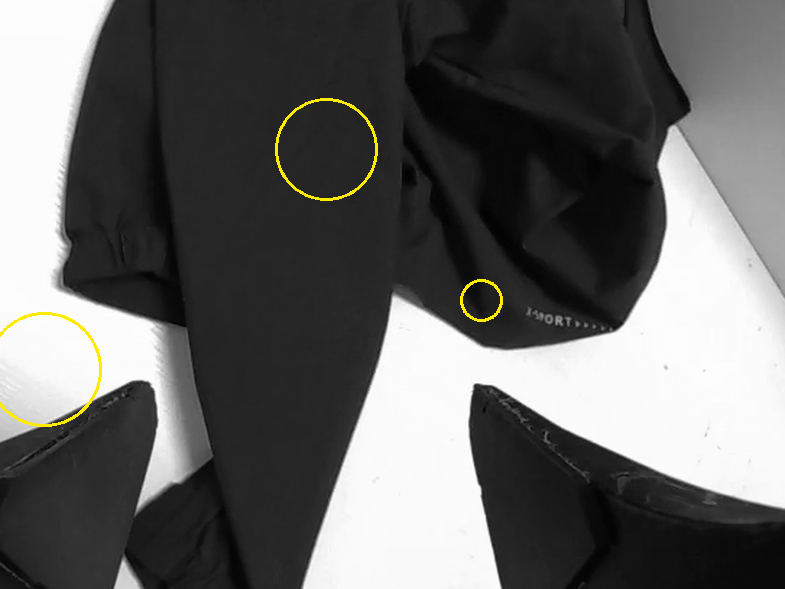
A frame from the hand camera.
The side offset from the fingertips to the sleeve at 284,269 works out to 2.6 cm left.
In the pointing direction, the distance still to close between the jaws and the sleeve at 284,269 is 18.1 cm.
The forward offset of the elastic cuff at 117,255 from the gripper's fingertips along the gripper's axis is 15.8 cm.
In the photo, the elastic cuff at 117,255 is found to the left of the gripper.
